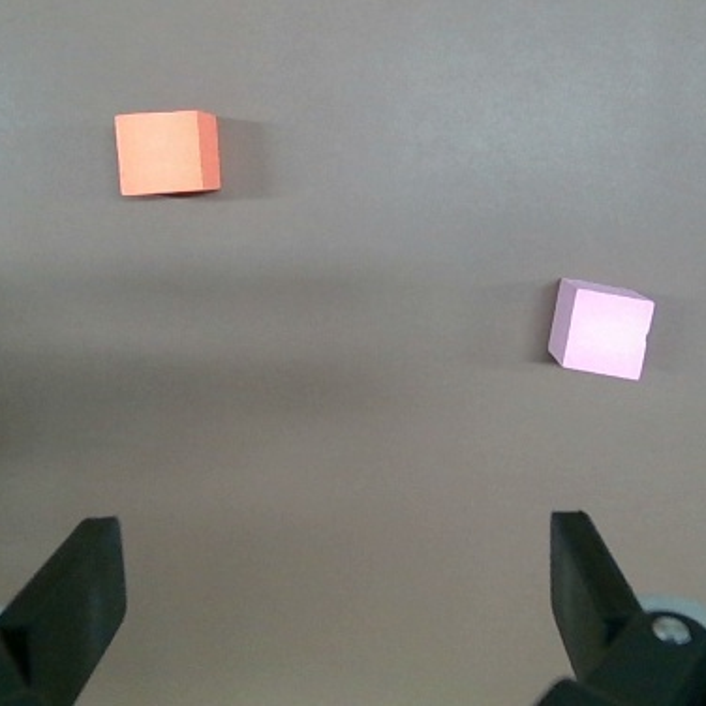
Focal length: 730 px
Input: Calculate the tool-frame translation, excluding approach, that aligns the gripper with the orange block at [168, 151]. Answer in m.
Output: Move the gripper 0.148 m to the left and 0.095 m up.
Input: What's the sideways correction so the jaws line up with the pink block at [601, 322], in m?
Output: About 0.174 m to the right.
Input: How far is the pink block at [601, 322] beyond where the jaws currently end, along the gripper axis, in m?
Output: 0.376 m or so.
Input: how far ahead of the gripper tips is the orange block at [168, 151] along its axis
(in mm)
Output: I'd say 387 mm.
